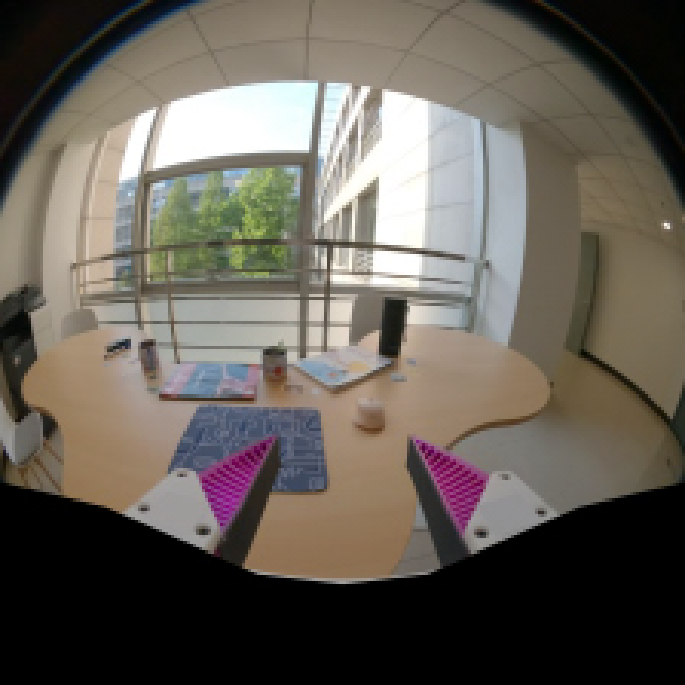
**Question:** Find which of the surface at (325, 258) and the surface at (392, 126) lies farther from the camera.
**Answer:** the surface at (392, 126)

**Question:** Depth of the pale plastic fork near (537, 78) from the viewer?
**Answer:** no pale plastic fork in this image

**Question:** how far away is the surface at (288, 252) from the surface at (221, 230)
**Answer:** 1.9 ft

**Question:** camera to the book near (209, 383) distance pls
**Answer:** 2.2 ft

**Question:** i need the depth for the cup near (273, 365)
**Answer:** 2.3 ft

